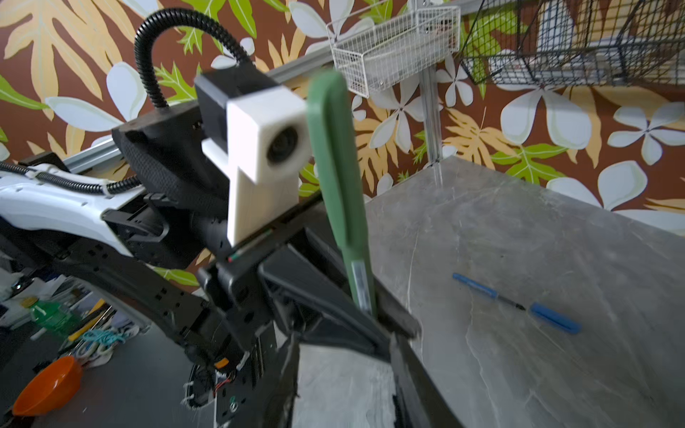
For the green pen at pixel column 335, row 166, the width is 0.5 in.
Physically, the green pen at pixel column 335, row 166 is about 3.7 in in length.
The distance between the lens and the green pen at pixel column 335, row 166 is 2.9 in.
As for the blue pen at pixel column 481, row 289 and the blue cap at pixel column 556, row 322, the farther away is the blue pen.
